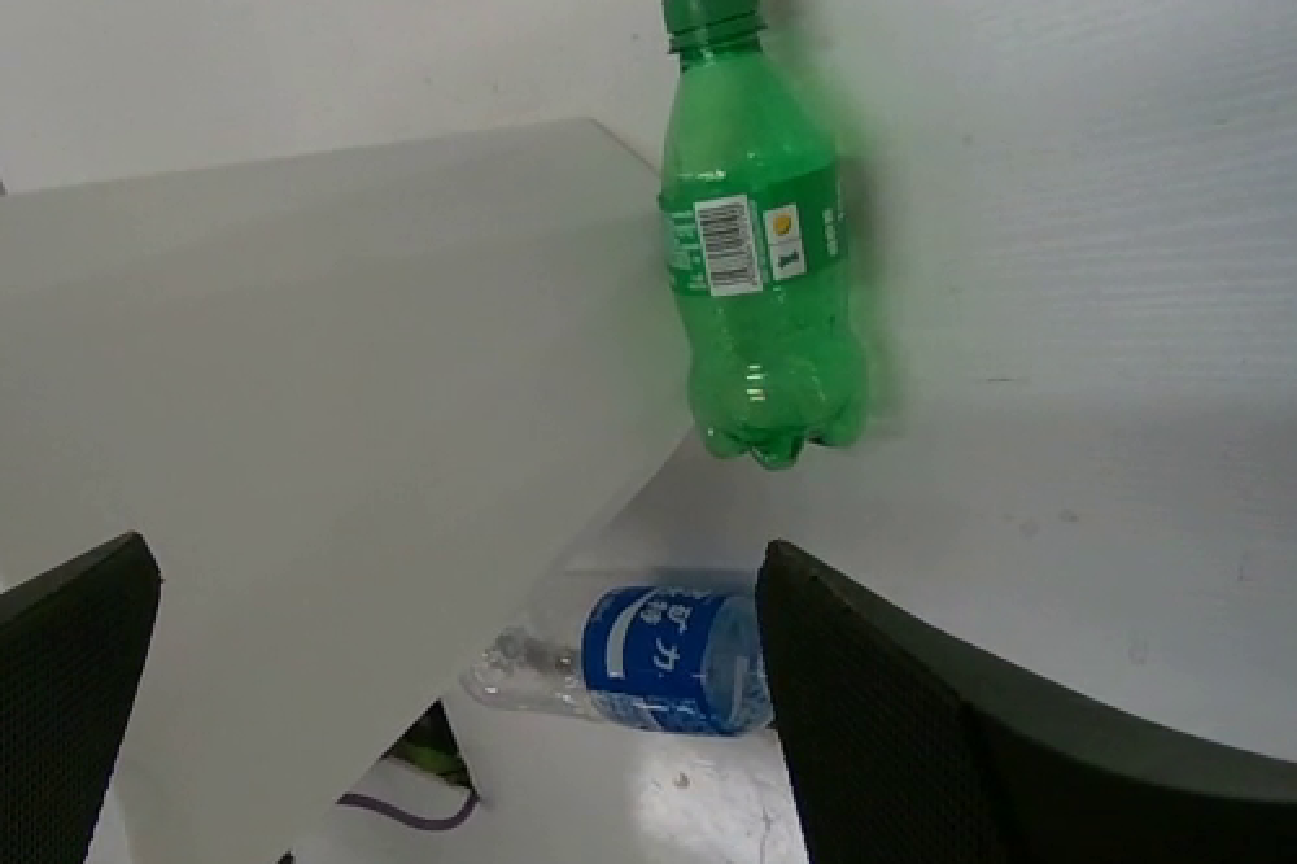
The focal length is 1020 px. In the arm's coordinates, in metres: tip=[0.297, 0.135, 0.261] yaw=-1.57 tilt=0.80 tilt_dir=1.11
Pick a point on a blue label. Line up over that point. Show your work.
Blue label: pixel (644, 634)
Spot straight below the gripper: (1038, 170)
Error right in the picture ≈ -0.088 m
Error up in the picture ≈ -0.213 m
Picture right, in the arm's axes = (cos(yaw), sin(yaw)) = (cos(-1.57), sin(-1.57)) = (0.001, -1.000)
Picture up, in the arm's axes = (-sin(yaw), cos(yaw)) = (1.000, 0.001)
Move = error right · picture right + error up · picture up = -0.088 · (0.001, -1.000) + (-0.213) · (1.000, 0.001) = (-0.213, 0.088) m
Target = tip + move = (0.297, 0.135) + (-0.213, 0.088) = (0.084, 0.223) m
Length of the move = √((-0.213)² + 0.088²) = 0.230 m
Lined up to begin with (within 0.02 m)? 0.230 ≥ 0.02, so no
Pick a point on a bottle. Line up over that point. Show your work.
Bottle: pixel (748, 180)
Spot straight below the gripper: (1038, 170)
Error right in the picture ≈ -0.068 m
Error up in the picture ≈ -0.007 m
Picture right, in the arm's axes = (cos(yaw), sin(yaw)) = (cos(-1.57), sin(-1.57)) = (0.001, -1.000)
Picture up, in the arm's axes = (-sin(yaw), cos(yaw)) = (1.000, 0.001)
Move = error right · picture right + error up · picture up = -0.068 · (0.001, -1.000) + (-0.007) · (1.000, 0.001) = (-0.007, 0.068) m
Target = tip + move = (0.297, 0.135) + (-0.007, 0.068) = (0.290, 0.203) m
Length of the move = √((-0.007)² + 0.068²) = 0.068 m
Lined up to begin with (within 0.02 m)? 0.068 ≥ 0.02, so no
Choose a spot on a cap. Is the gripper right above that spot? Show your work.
Cap: pixel (719, 6)
Spot straight below the gripper: (1038, 170)
Error right in the picture ≈ -0.094 m
Error up in the picture ≈ 0.039 m
Picture right, in the arm's axes = (cos(yaw), sin(yaw)) = (cos(-1.57), sin(-1.57)) = (0.001, -1.000)
Picture up, in the arm's axes = (-sin(yaw), cos(yaw)) = (1.000, 0.001)
Move = error right · picture right + error up · picture up = -0.094 · (0.001, -1.000) + 0.039 · (1.000, 0.001) = (0.039, 0.094) m
Target = tip + move = (0.297, 0.135) + (0.039, 0.094) = (0.336, 0.229) m
Length of the move = √(0.039² + 0.094²) = 0.102 m
Lined up (within 0.02 m)? 0.102 ≥ 0.02, so no
